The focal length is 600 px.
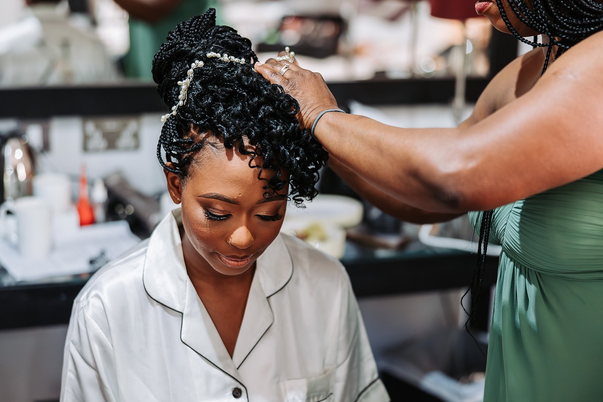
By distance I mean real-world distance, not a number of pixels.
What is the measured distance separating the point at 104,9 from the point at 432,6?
111 centimetres

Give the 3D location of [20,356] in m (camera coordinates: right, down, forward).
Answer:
(-0.99, 0.55, 2.11)

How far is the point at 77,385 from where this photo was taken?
112 cm

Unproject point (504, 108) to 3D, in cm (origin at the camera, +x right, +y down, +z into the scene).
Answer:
(28, -13, 82)

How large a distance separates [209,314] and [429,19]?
5.77ft

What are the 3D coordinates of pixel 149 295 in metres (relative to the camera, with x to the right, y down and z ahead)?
(-0.29, 0.18, 1.15)

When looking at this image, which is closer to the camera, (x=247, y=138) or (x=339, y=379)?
(x=247, y=138)

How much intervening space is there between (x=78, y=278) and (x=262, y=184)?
32.9 inches

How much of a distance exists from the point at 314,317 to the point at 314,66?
1.30 m

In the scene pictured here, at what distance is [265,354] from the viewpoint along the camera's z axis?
1216mm

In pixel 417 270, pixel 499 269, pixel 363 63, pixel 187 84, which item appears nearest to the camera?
pixel 187 84

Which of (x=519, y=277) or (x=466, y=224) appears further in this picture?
(x=466, y=224)

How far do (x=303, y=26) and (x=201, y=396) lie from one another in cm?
159

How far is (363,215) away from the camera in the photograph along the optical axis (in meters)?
2.09

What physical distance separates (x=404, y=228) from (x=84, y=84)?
3.98 feet

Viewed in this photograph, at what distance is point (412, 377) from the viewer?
2.35m

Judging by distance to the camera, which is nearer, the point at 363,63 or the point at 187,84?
the point at 187,84

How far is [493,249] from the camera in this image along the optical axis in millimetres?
1882

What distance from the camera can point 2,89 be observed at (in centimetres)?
200

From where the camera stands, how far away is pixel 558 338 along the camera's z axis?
3.35 ft

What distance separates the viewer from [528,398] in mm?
1075

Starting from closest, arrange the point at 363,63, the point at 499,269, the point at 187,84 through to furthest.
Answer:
1. the point at 187,84
2. the point at 499,269
3. the point at 363,63

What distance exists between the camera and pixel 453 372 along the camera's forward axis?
2416 mm
